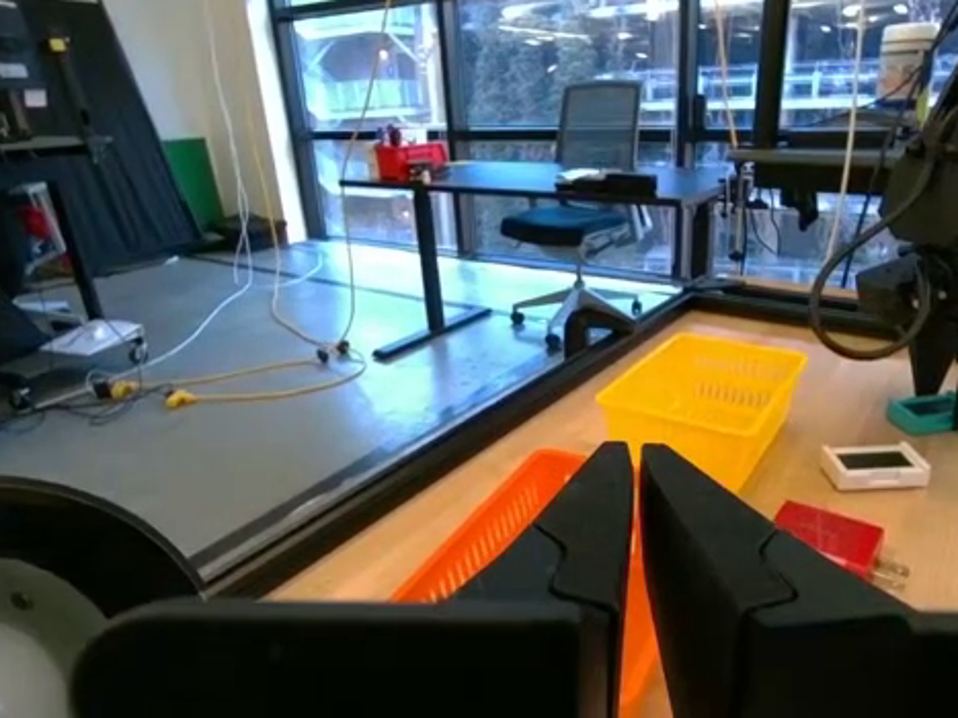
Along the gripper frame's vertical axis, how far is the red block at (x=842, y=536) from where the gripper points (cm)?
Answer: down: 16.0 centimeters
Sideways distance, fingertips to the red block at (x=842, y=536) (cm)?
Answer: right: 13.8 centimeters
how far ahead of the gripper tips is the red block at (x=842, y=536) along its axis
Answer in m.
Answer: about 0.209 meters
